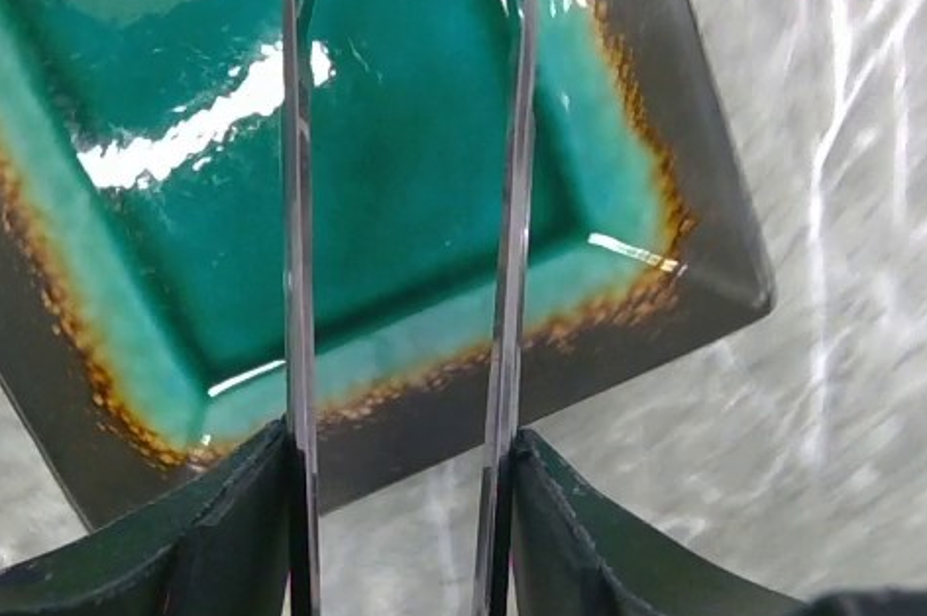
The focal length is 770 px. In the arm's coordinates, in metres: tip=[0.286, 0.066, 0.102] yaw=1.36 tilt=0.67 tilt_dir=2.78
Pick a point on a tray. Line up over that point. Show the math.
Tray: pixel (674, 112)
Where the gripper would land: (384, 355)
Gap right in the image ~ 0.081 m
Gap up in the image ~ 0.070 m
Image right, in the arm's axes = (cos(yaw), sin(yaw)) = (cos(1.36), sin(1.36)) = (0.209, 0.978)
Image up, in the arm's axes = (-sin(yaw), cos(yaw)) = (-0.978, 0.209)
Move = gap right * image right + gap up * image up = 0.081 * (0.209, 0.978) + 0.070 * (-0.978, 0.209) = (-0.052, 0.094) m
New position = tip + move = (0.286, 0.066) + (-0.052, 0.094) = (0.234, 0.160) m
Length of the move = sqrt((-0.052)**2 + 0.094**2) = 0.107 m
Lined up before the move (within 0.02 m)? 0.107 >= 0.02, so no
